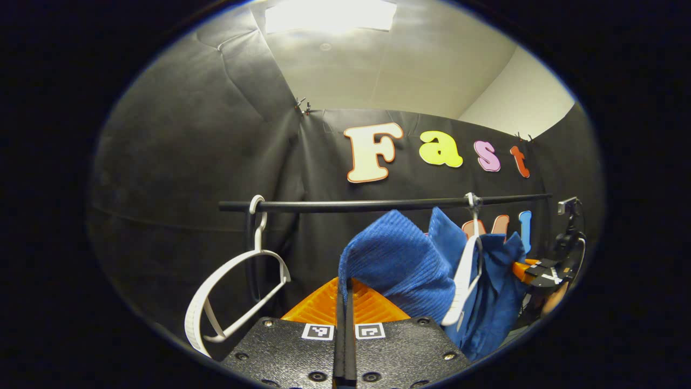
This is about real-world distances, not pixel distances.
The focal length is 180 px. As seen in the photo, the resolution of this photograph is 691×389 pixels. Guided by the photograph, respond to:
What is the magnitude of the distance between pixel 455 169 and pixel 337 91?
1945 millimetres

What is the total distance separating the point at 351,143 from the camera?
2.597ft

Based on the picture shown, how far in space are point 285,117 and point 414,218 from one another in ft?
2.372

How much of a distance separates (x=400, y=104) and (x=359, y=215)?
7.138 feet

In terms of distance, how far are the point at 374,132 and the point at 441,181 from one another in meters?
0.411

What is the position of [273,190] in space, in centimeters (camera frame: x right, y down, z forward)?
(-22.1, -2.1, 51.1)

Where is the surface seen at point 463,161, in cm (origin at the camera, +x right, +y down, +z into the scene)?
(60.8, -20.6, 71.2)

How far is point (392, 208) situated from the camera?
24.3 cm

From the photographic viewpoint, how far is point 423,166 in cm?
71.0

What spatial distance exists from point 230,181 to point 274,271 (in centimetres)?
33.4

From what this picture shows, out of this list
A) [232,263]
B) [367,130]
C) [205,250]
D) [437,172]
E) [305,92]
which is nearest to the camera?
[232,263]

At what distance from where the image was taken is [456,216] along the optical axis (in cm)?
59.6

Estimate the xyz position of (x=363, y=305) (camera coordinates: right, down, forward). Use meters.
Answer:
(0.012, 0.080, 0.091)

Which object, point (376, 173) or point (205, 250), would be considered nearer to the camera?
point (205, 250)

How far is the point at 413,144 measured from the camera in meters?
0.760

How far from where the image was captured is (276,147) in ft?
1.847

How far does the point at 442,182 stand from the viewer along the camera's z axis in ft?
2.208

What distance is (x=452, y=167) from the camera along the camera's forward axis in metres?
0.700

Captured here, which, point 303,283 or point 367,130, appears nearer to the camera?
point 303,283

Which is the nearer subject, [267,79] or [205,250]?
[205,250]

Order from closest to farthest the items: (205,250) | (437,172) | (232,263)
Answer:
(232,263) → (205,250) → (437,172)

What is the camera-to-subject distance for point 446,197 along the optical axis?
2.112 ft

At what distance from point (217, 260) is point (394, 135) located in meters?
0.850
